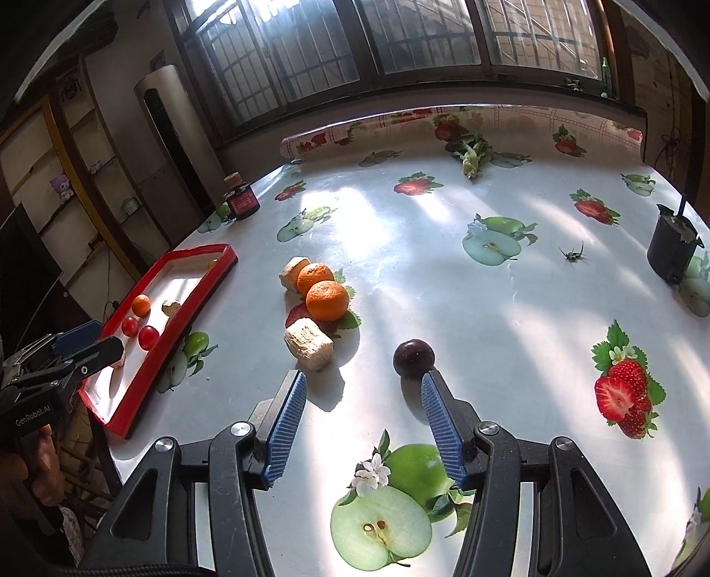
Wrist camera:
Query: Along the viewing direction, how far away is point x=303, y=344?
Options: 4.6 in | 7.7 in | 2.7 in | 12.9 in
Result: 7.7 in
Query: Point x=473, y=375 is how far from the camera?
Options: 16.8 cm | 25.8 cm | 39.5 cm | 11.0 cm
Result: 16.8 cm
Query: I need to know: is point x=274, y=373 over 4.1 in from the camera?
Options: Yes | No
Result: Yes
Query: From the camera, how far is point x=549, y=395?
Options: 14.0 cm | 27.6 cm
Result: 14.0 cm
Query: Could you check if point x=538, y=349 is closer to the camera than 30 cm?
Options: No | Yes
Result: Yes
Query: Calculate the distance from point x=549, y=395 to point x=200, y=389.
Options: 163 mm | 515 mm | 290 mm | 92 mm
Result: 290 mm
